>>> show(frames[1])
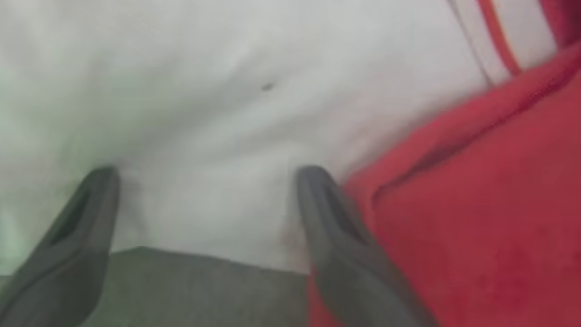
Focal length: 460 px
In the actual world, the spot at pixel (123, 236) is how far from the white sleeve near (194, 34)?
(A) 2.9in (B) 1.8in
B
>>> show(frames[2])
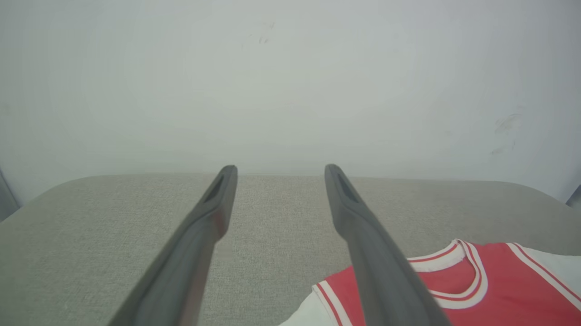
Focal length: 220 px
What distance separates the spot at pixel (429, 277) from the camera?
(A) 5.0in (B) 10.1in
B
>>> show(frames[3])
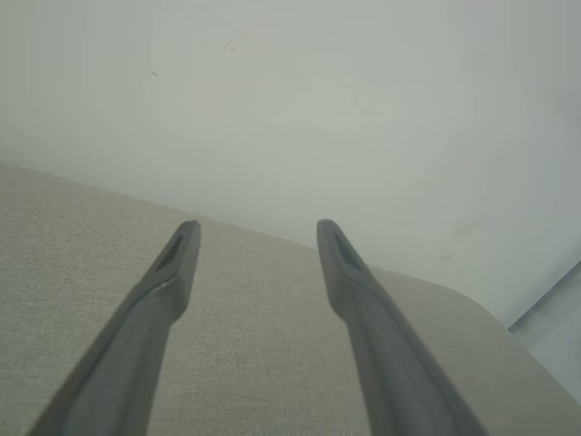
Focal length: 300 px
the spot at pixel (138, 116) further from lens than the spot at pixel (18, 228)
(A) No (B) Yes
B
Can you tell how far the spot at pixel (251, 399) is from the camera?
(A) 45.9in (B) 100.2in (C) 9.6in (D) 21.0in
C
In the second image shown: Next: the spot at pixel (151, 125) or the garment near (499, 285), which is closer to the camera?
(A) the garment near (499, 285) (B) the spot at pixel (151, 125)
A
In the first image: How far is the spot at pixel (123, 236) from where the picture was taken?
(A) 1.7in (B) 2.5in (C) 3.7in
C
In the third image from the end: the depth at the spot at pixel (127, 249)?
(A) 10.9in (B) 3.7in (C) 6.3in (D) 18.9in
B
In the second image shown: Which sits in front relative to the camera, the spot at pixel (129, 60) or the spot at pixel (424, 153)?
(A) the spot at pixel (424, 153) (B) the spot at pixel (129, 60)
B
